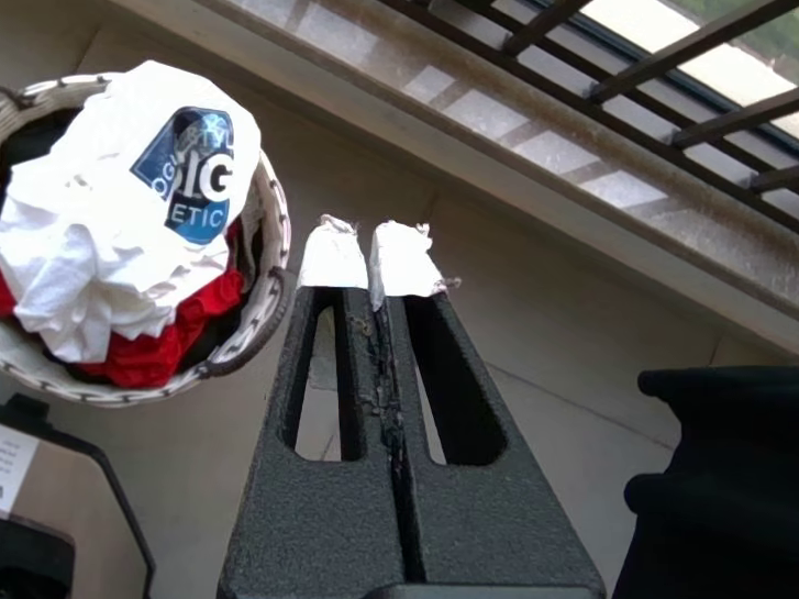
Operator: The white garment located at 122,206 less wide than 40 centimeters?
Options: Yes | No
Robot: Yes
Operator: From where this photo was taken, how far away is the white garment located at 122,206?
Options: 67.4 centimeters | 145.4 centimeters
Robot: 67.4 centimeters
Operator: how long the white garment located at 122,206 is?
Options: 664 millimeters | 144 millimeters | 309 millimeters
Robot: 309 millimeters
